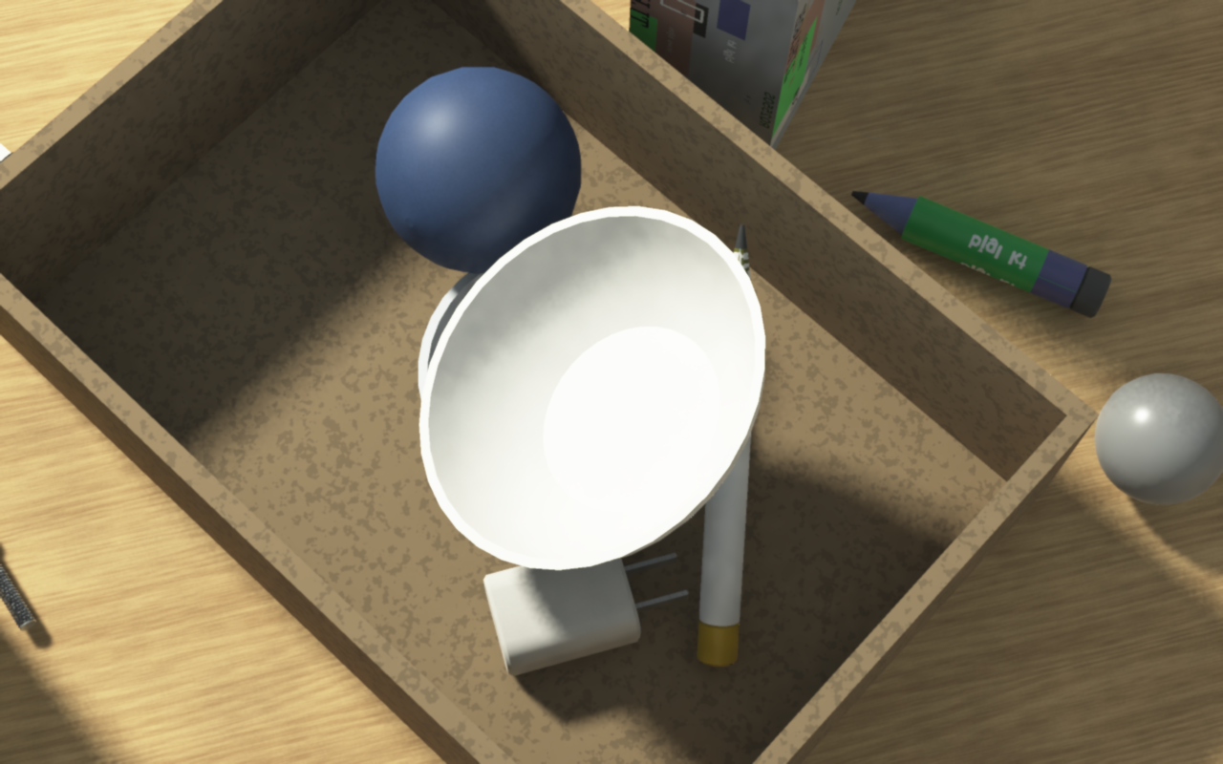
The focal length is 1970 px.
The distance between the lens and the point at (118, 638) is 63.2 cm.
The ball at (1161, 438) appears at a camera distance of 62.0 cm.
The distance between the lens and the bowl at (593, 389) is 61.5 cm.
From the plug at (567, 611) to the bowl at (593, 389) it is 7.0 cm.
